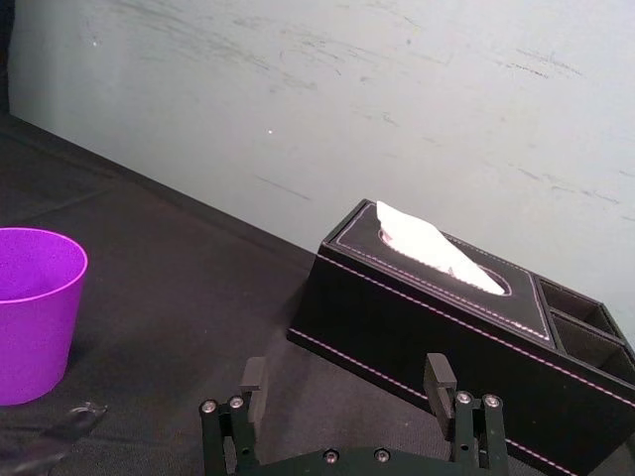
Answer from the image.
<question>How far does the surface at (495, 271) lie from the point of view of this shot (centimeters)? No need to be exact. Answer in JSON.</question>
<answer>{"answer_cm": 33}</answer>
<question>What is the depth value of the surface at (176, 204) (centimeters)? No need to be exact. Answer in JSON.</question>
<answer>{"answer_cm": 45}</answer>
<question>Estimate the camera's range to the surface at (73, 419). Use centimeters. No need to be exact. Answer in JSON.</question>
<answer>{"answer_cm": 21}</answer>
